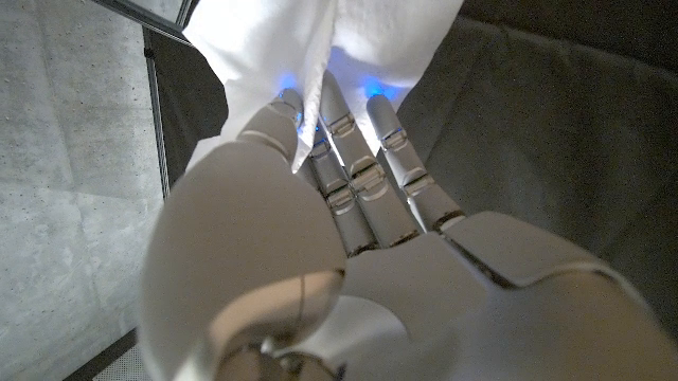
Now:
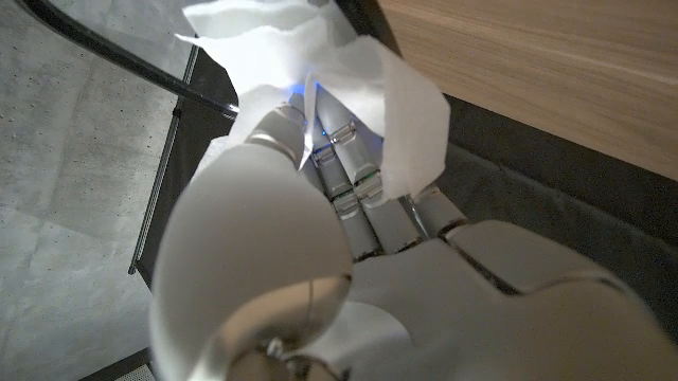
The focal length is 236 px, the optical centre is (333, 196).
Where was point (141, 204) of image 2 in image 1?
[152, 160]
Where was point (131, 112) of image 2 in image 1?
[103, 65]
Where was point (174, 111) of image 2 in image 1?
[145, 52]
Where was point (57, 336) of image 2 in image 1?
[132, 280]
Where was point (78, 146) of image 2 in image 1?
[71, 115]
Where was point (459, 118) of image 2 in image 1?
out of view
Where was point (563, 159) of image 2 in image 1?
[572, 1]
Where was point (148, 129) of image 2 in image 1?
[128, 80]
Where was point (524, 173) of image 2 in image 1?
[528, 29]
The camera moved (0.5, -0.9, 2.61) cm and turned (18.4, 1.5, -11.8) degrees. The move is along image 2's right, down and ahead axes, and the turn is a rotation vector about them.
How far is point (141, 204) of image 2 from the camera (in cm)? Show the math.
In image 1: (152, 160)
Lens distortion: small
With the camera's turn undone = (152, 160) rotated by (-18.4, -1.5, 11.8) degrees = (150, 199)
Shift in x = 150 − 141 = 9 px, too small to triangulate
Estimated depth ≈ 75.6 cm
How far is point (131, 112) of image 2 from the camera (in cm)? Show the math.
In image 1: (103, 65)
Lens distortion: small, but non-square pixels can throw off triangulation
Estimated depth ≈ 61.8 cm
